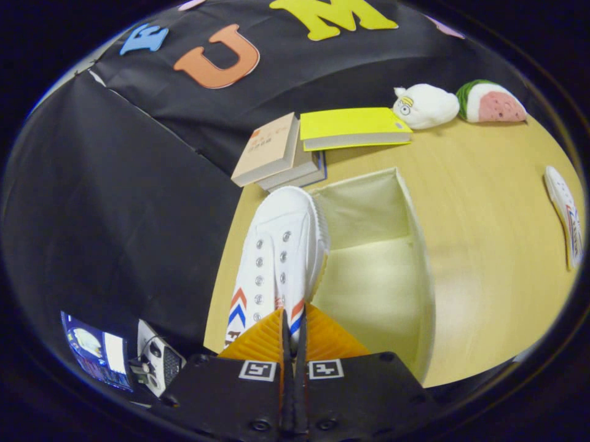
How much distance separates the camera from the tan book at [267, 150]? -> 45.7 centimetres
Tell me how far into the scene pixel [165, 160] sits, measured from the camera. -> 71.0 centimetres
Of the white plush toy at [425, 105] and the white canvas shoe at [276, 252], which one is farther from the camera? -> The white plush toy
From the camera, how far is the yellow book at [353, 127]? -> 40.7 centimetres
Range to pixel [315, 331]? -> 9.9 centimetres
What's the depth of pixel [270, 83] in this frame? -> 55.1 centimetres
